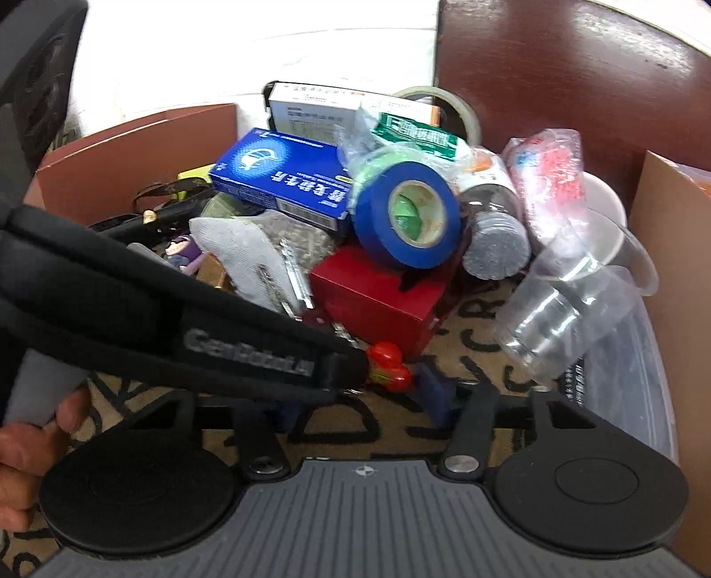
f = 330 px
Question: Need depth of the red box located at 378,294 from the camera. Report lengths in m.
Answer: about 0.165 m

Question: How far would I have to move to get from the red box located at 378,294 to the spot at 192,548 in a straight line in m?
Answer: about 0.141 m

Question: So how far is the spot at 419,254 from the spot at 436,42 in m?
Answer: about 0.227 m

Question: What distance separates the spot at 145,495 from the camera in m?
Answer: about 0.040 m

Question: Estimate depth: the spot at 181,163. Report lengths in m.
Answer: about 0.330 m

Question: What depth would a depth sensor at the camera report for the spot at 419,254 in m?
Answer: about 0.163 m

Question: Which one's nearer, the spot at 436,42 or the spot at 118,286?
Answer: the spot at 118,286

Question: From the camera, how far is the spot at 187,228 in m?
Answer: about 0.260 m

